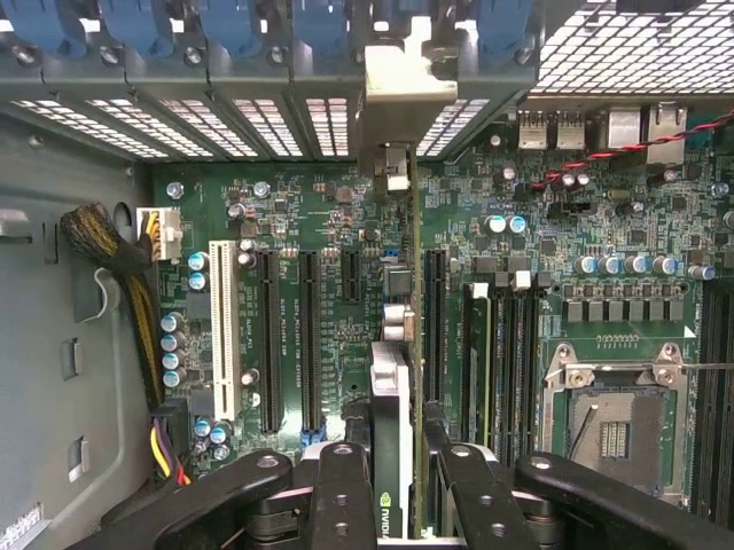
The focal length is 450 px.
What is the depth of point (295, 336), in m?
0.225
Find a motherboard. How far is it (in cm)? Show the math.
Position in the image: (564, 323)
Edges: (162, 314), (704, 323)
Apparent size = sqrt((704 - 162)^2 + (323 - 314)^2) = 542 px
True size: about 27.6 cm
Distance = focal length * true size / apparent size = 450 * 27.6 / 542 = 22.9 cm
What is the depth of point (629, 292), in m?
0.227
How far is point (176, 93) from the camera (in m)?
0.118
